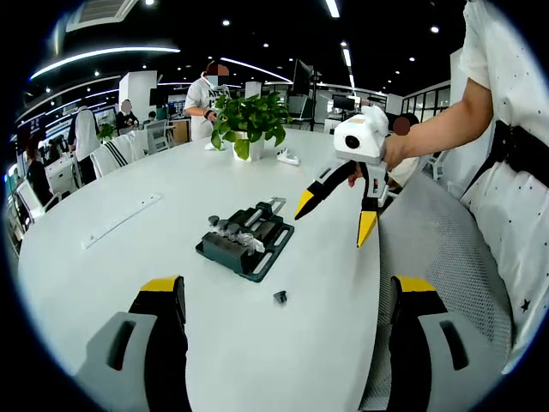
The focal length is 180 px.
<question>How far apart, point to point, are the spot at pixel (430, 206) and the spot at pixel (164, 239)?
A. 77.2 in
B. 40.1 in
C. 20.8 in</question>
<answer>C. 20.8 in</answer>
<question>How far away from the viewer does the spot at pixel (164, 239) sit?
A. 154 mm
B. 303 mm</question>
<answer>B. 303 mm</answer>
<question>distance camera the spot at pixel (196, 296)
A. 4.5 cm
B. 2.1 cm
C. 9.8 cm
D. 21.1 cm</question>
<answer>D. 21.1 cm</answer>
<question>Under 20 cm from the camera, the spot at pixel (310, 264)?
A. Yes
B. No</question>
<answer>B. No</answer>
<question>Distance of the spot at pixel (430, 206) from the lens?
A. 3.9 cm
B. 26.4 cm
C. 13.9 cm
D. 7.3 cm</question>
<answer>B. 26.4 cm</answer>
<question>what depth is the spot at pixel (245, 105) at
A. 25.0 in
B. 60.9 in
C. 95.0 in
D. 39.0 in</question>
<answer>A. 25.0 in</answer>
